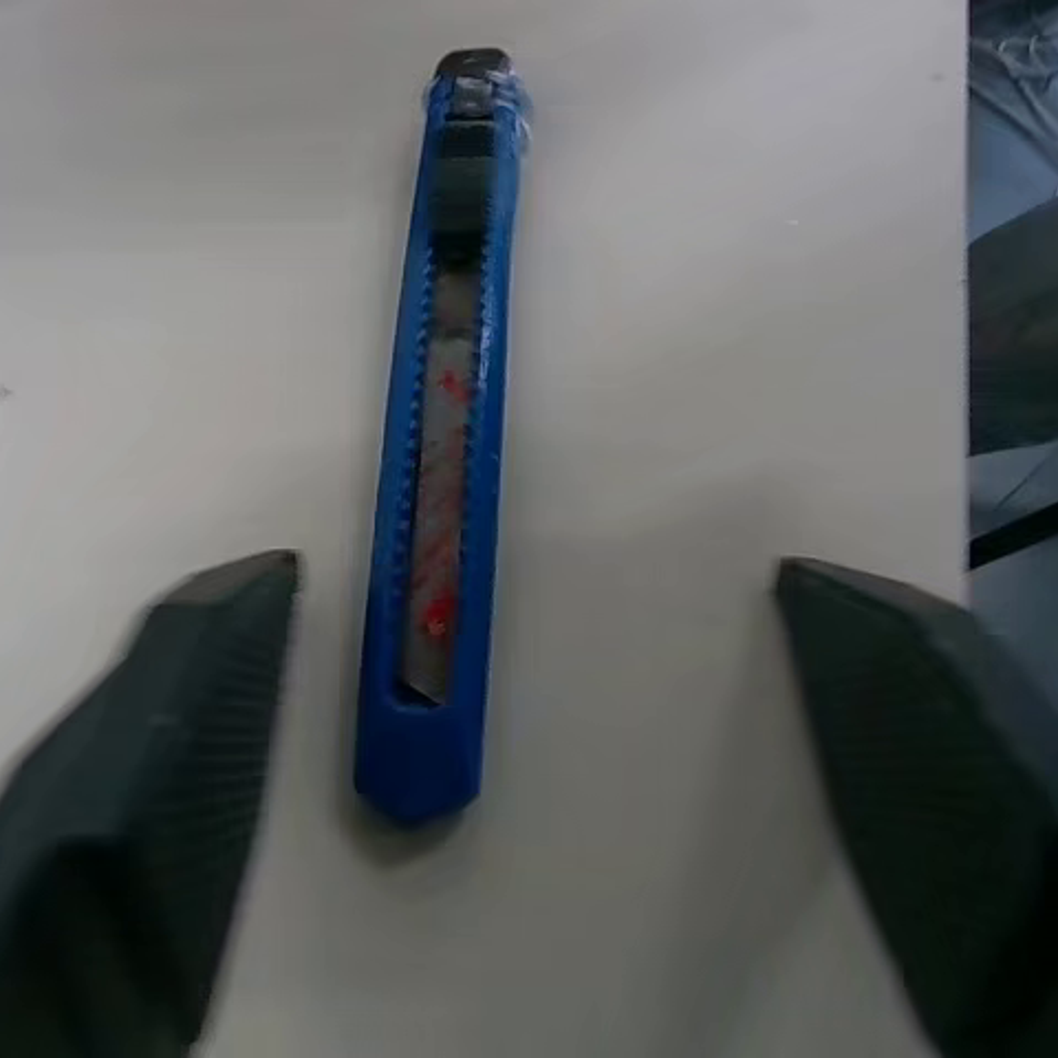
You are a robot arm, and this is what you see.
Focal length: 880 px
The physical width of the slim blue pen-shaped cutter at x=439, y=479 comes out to 0.6 in.
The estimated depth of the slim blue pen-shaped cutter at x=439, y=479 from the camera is 4.1 in.
